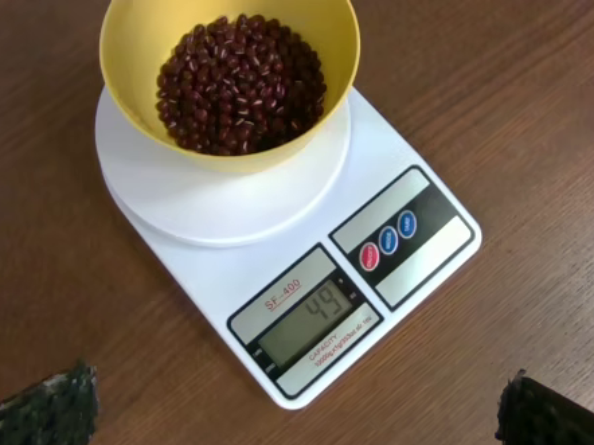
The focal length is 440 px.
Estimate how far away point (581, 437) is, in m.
0.07
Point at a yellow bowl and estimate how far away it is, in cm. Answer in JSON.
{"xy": [332, 54], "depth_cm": 22.7}
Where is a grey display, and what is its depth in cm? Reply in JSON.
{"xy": [319, 316], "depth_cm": 23.8}
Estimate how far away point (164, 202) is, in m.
0.23
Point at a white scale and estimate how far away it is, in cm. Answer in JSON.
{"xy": [211, 202], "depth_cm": 23.3}
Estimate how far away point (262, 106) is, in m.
0.23
